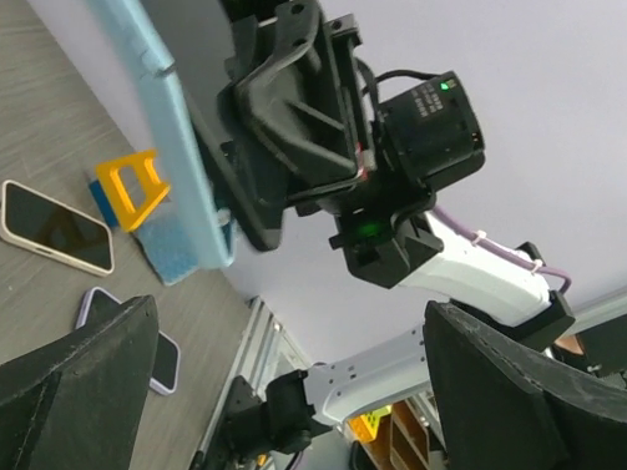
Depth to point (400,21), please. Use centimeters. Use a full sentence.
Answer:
From the lens, point (400,21) is about 77.6 centimeters away.
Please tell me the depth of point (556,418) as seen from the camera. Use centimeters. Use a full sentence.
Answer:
The distance between the lens and point (556,418) is 7.3 centimeters.
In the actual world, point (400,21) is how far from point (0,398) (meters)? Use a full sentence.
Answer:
A string stretched from point (400,21) to point (0,398) would measure 0.793 meters.
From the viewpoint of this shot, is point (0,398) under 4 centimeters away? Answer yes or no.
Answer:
No
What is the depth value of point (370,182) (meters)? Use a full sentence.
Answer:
The camera is separated from point (370,182) by 0.362 meters.
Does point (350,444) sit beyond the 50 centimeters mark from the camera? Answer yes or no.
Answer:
Yes
